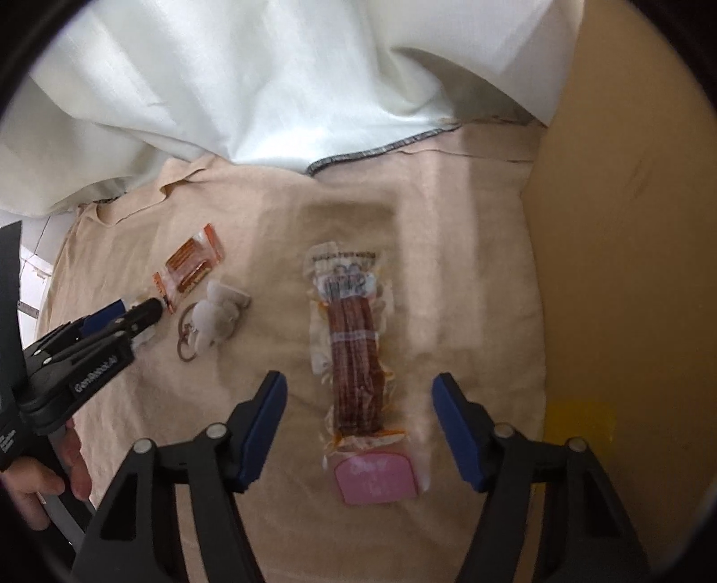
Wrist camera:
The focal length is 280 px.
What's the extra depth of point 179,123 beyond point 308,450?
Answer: About 0.028 m
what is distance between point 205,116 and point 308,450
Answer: About 0.258 m
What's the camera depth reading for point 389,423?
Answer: About 0.127 m
